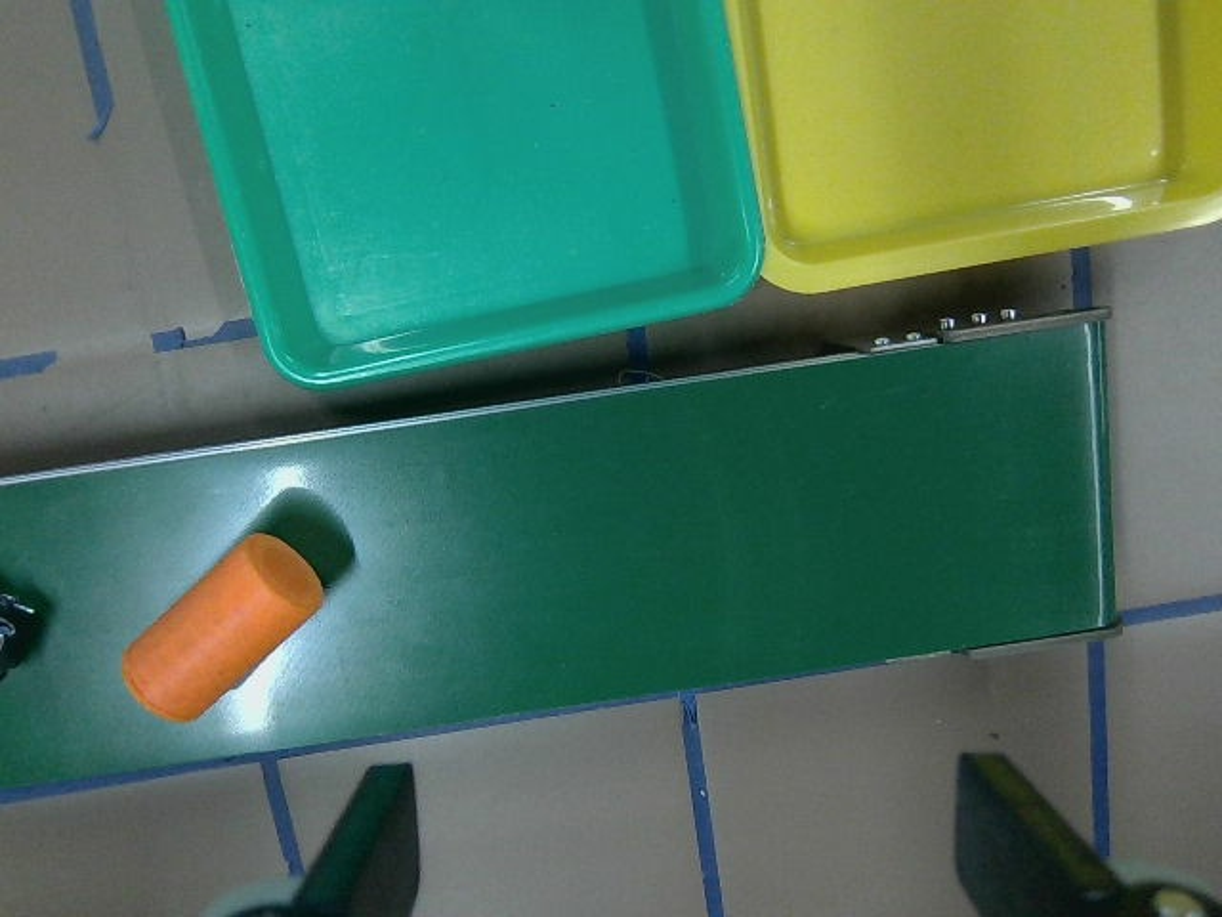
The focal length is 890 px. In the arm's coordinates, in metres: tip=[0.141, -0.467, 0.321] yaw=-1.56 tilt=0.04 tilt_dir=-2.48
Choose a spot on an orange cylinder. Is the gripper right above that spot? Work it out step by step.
Orange cylinder: at (260, 593)
Where the gripper would land: (629, 506)
Gap right in the image ≈ -0.162 m
Gap up in the image ≈ -0.029 m
Image right, in the arm's axes = (cos(yaw), sin(yaw)) = (cos(-1.56), sin(-1.56)) = (0.011, -1.000)
Image up, in the arm's axes = (-sin(yaw), cos(yaw)) = (1.000, 0.011)
Move = gap right × image right + gap up × image up = -0.162 × (0.011, -1.000) + (-0.029) × (1.000, 0.011) = (-0.031, 0.162) m
Goal = tip + move = (0.141, -0.467) + (-0.031, 0.162) = (0.110, -0.305) m
Length of the move = √((-0.031)² + 0.162²) = 0.165 m
Lined up (within 0.02 m)? 0.165 ≥ 0.02, so no
